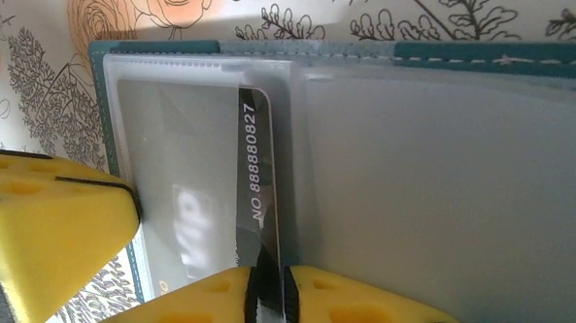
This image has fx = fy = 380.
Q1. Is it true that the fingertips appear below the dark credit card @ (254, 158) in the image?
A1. Yes.

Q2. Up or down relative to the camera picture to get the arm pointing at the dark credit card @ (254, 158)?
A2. Up.

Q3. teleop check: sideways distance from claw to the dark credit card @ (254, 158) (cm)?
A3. Left 0.4cm.

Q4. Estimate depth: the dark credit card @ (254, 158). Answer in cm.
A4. Around 8.3cm.

